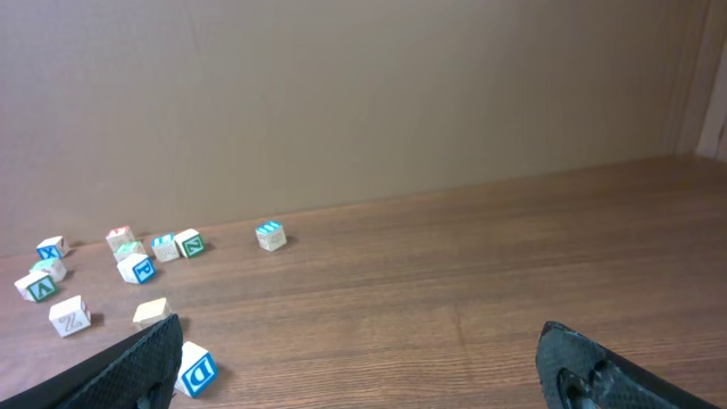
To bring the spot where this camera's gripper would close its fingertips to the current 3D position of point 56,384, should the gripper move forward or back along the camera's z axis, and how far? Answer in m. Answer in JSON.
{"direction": "back", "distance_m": 0.033}

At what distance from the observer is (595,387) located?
7.2 centimetres

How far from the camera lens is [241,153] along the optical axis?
59.9cm

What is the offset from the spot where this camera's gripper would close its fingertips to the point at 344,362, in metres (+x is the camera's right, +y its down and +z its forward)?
(-0.013, 0.107, 0.231)

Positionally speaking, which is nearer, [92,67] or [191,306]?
[191,306]

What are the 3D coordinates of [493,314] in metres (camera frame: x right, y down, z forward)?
(0.128, 0.106, 0.351)

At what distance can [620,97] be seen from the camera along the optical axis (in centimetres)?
57.3

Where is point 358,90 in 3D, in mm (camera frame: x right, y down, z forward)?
(-3, -172, 562)

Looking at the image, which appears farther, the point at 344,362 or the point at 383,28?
the point at 383,28

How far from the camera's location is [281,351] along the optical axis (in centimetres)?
35.0

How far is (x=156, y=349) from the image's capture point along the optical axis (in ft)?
0.274

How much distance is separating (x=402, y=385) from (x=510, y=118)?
45.2cm

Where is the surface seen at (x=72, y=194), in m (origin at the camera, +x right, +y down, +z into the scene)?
(-0.492, -0.014, 0.623)

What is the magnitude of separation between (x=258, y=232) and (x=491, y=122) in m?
0.398

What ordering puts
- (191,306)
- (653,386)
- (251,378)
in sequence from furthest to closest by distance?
(191,306)
(251,378)
(653,386)

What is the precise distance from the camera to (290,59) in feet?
1.775

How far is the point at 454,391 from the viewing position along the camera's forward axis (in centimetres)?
28.5

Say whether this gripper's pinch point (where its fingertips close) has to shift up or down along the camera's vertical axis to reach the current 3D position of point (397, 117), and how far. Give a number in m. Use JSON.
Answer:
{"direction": "up", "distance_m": 0.169}

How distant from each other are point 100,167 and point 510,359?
0.658 meters

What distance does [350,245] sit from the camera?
50.7 centimetres

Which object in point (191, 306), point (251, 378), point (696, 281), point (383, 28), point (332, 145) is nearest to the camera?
point (251, 378)

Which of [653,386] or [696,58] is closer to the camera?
[653,386]

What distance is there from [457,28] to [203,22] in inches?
14.24

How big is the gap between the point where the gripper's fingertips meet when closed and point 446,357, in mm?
252

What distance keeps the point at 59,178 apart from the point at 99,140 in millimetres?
108

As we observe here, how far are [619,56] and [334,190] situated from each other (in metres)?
0.484

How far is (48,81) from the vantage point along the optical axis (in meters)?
0.547
